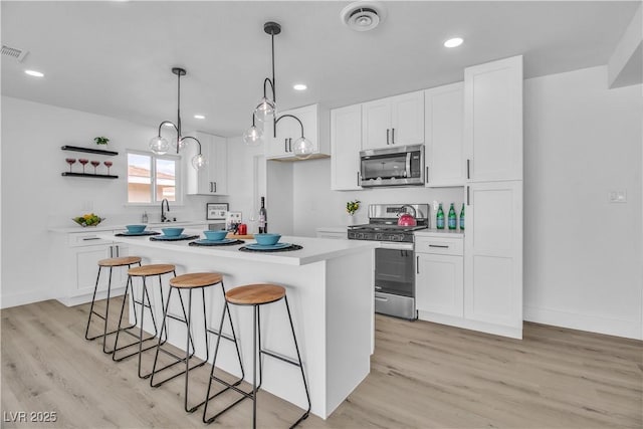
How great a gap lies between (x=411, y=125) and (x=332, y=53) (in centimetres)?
135

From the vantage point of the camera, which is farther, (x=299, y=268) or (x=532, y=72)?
(x=532, y=72)

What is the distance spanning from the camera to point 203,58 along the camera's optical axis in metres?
2.79

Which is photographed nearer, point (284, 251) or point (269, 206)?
point (284, 251)

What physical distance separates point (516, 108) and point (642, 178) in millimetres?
1271

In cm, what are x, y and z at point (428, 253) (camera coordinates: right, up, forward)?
(111, -41, 326)

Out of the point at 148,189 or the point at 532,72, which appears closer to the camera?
the point at 532,72

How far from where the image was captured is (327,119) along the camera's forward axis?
4.24 metres

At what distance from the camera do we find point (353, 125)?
4066 mm

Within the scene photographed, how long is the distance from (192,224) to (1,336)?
98.7 inches

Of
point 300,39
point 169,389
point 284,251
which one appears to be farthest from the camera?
point 300,39

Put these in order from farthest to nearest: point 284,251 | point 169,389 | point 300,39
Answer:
point 300,39
point 169,389
point 284,251

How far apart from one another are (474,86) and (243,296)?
2819 millimetres

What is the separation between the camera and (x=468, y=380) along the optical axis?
2131 mm

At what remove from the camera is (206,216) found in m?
5.77

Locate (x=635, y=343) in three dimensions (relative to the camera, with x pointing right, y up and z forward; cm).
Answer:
(273, -112, 271)

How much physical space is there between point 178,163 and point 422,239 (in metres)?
4.32

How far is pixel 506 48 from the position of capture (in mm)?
2637

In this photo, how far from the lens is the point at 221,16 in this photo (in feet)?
7.14

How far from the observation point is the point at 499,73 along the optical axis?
2.85 meters

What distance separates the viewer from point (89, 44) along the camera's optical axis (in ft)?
8.29

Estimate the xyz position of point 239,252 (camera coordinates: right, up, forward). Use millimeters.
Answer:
(-456, -213, 1743)

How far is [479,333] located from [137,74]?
417cm
